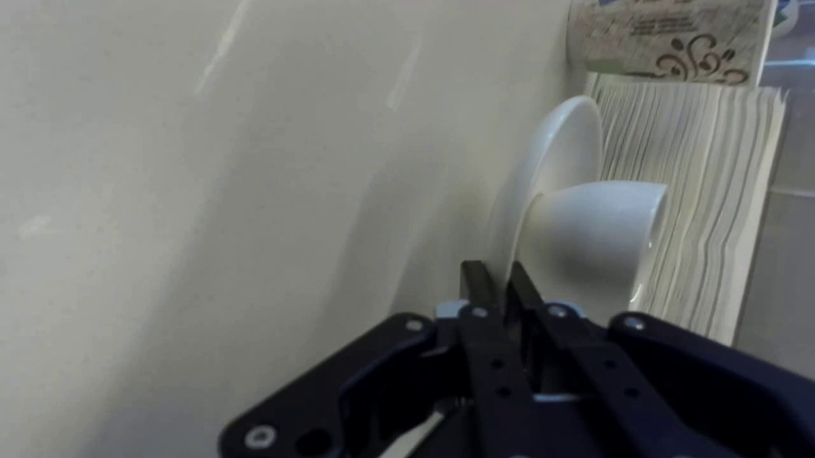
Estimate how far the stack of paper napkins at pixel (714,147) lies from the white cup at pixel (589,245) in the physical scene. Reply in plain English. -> Roughly 0.253 meters in a straight line.
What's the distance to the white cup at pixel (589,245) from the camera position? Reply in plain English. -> I'd estimate 0.168 meters.
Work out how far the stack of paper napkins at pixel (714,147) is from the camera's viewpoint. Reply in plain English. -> About 0.350 meters.
